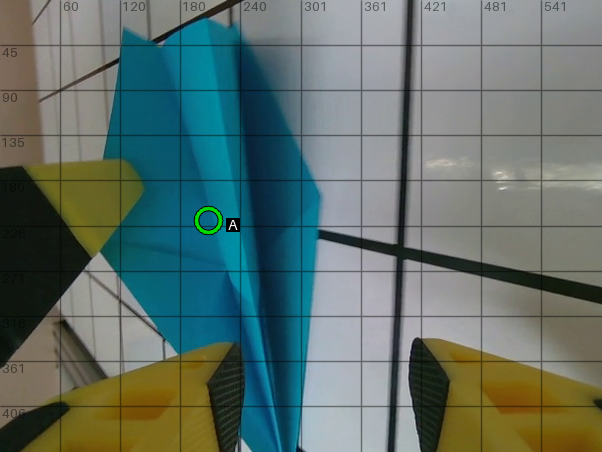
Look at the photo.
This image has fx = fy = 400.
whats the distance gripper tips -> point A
~9.5 centimeters
